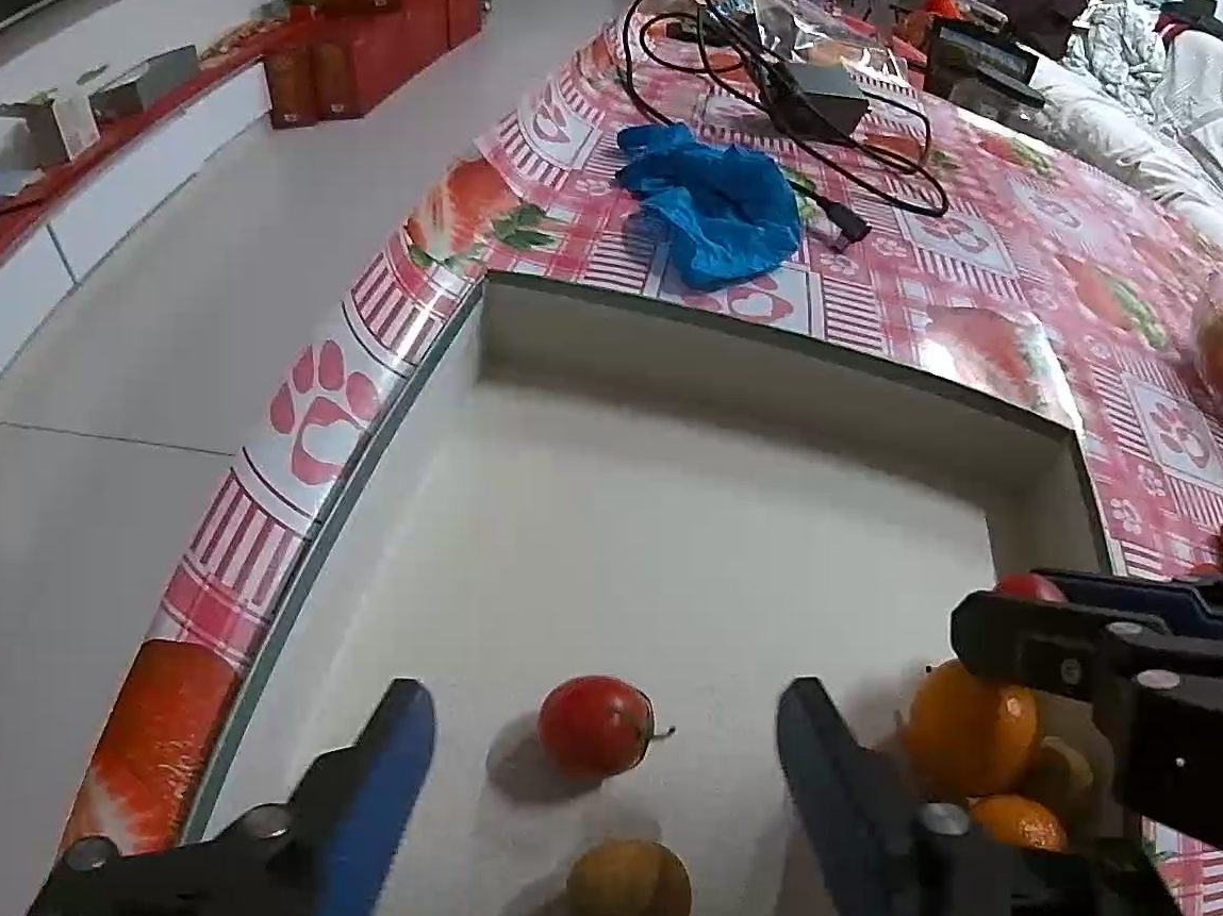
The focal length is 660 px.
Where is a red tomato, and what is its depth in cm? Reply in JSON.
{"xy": [596, 728], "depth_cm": 13.0}
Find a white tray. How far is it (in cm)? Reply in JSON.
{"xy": [727, 342], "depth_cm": 19.6}
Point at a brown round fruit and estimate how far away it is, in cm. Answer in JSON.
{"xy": [628, 903], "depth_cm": 10.7}
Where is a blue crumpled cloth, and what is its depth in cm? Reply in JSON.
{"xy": [716, 209], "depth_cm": 28.0}
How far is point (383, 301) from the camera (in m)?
0.207
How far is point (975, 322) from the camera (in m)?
0.264
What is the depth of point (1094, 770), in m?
0.126
